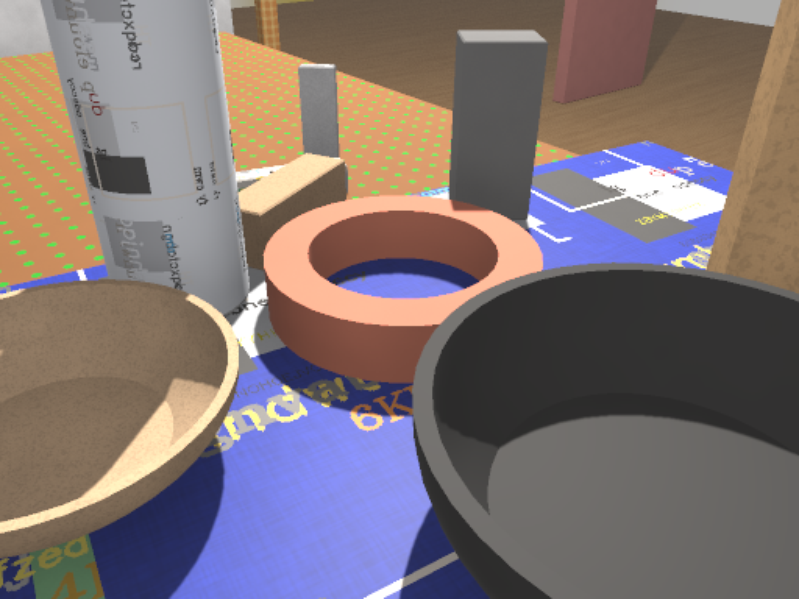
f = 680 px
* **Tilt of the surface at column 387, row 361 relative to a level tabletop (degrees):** 90
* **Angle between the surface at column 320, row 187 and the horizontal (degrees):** 89
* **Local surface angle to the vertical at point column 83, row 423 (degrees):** 90
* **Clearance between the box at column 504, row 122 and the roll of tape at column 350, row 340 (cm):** 2.8
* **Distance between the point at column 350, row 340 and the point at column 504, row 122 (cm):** 15.2
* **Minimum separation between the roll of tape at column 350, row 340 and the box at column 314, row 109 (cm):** 9.6
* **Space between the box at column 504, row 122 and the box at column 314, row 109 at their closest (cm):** 7.5
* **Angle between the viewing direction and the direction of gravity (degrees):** 58
